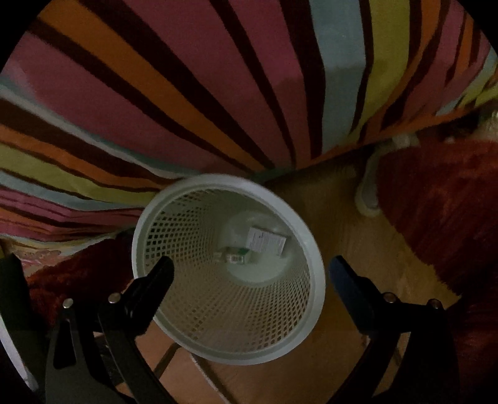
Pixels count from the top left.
<question>Check the length of the white paper box. Report lengths in inches. Leave out the unit.</question>
<answer>3.2</answer>
<question>camera to the striped multicoloured cover distance pls
Report lengths in inches. Leave out the unit.</question>
<answer>3.5</answer>
<question>need distance the striped multicoloured cover @ (187, 93) to the white paper box @ (266, 241)
Report lengths in inches. Leave out the unit.</question>
<answer>13.4</answer>
